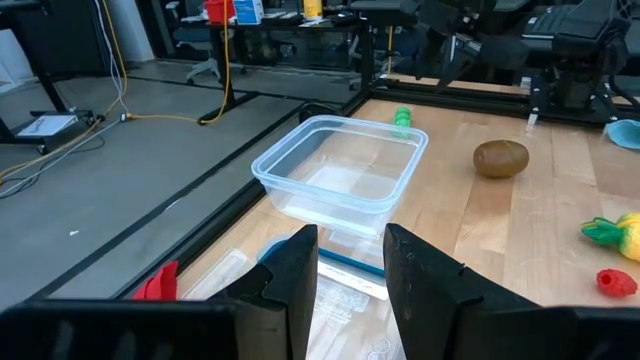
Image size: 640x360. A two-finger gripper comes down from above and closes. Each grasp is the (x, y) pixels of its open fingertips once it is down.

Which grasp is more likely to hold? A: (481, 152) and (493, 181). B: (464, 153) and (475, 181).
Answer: A

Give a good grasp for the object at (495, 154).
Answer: [[470, 167], [531, 166]]

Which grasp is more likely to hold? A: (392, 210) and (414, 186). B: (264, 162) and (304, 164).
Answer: B

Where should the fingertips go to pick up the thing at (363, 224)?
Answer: [[382, 191], [427, 204]]

